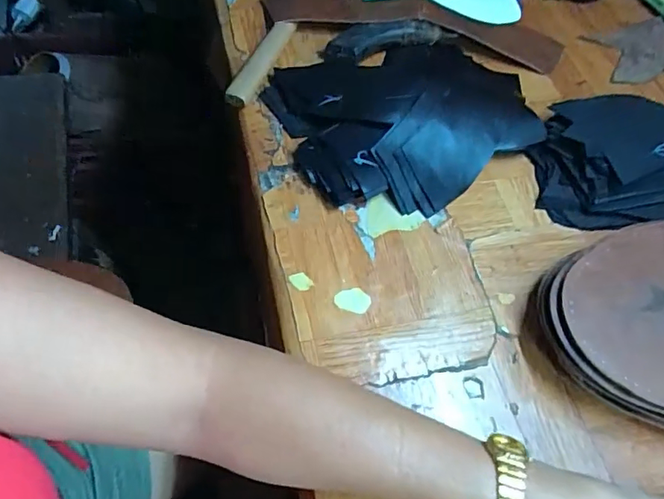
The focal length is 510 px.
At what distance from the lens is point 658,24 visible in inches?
25.50

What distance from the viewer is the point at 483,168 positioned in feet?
1.595

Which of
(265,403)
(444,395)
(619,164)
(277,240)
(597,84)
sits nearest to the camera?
(265,403)

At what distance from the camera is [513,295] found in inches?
16.91

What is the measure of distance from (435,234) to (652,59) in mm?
391

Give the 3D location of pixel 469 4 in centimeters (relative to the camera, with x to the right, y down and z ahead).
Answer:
(16.4, -29.2, 61.3)

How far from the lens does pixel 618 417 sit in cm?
39.3

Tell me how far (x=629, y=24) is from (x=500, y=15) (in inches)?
6.99

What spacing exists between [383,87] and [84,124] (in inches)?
30.25

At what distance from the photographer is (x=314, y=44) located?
0.560 metres

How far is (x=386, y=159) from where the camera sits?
0.456 metres

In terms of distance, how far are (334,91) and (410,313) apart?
0.761 ft

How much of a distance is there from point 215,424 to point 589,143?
0.404 meters

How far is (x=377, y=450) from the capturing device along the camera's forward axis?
28.4cm

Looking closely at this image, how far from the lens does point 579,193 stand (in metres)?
0.475

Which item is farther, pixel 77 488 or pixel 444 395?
pixel 77 488

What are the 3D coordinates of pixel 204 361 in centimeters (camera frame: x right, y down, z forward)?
(-7.4, 6.5, 29.5)

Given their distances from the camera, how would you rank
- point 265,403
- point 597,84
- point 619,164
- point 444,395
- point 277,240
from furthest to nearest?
1. point 597,84
2. point 619,164
3. point 277,240
4. point 444,395
5. point 265,403

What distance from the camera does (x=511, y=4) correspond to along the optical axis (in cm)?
62.1

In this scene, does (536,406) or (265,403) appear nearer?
(265,403)

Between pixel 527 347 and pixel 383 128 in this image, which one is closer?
pixel 527 347

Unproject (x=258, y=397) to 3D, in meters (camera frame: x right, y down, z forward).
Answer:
(-0.042, 0.084, 0.293)

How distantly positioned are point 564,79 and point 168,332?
531mm
